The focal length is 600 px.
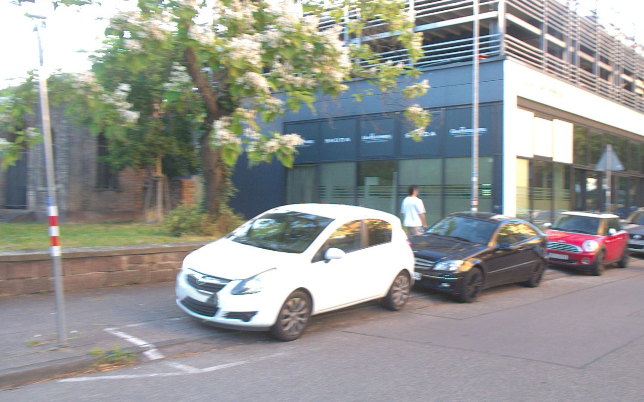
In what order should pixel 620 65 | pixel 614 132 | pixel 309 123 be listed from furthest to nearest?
pixel 620 65 → pixel 614 132 → pixel 309 123

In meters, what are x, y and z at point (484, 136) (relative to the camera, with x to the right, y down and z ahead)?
(5.15, -1.93, 18.91)

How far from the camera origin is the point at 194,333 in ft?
23.1

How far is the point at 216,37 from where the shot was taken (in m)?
6.58

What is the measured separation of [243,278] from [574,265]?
1050 cm

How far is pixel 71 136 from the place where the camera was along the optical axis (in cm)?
2386

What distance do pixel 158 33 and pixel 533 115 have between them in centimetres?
1607

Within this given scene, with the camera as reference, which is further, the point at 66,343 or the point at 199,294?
the point at 199,294

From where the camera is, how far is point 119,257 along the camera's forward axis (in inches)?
382

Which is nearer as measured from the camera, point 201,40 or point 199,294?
point 201,40

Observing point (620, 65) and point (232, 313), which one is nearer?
point (232, 313)

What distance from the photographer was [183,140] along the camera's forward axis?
23.9m

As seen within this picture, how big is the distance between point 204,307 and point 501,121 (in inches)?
552

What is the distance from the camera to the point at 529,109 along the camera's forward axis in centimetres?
1972

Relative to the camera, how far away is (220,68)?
21.7 feet

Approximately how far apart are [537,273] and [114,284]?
832cm

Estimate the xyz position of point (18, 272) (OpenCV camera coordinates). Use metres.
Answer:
(-4.33, 0.97, 8.58)

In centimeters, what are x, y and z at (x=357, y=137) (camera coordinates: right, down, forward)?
(130, -221, 2181)

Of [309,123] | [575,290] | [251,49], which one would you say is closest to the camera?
[251,49]

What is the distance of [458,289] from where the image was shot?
33.2ft

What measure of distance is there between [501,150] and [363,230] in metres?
11.4

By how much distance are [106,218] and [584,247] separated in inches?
744

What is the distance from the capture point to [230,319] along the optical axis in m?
6.92
